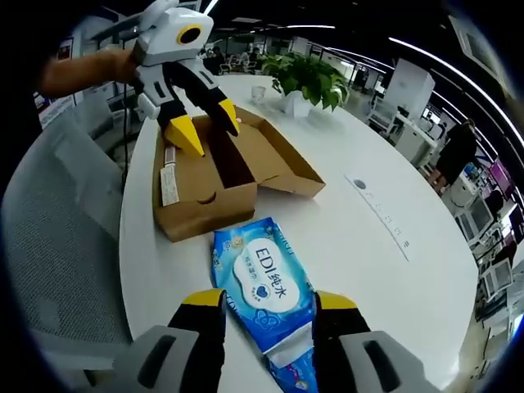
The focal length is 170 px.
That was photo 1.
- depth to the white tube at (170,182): 258 mm
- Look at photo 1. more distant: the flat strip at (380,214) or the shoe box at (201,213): the flat strip
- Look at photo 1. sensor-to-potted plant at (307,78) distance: 498 mm
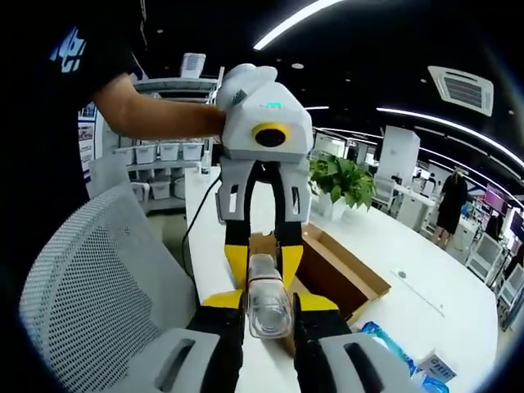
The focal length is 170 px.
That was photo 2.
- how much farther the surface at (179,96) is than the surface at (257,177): 2285 mm
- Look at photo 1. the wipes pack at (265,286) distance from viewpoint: 213 mm
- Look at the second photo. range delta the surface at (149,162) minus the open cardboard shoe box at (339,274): 1454 mm
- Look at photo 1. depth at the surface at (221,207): 249 mm
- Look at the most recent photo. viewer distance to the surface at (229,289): 358 mm
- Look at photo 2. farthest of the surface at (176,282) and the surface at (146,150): the surface at (146,150)
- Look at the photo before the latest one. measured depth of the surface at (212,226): 278 mm
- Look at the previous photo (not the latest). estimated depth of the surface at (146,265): 225 mm
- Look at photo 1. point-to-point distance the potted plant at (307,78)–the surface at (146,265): 737 mm
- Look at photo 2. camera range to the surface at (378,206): 2970 mm
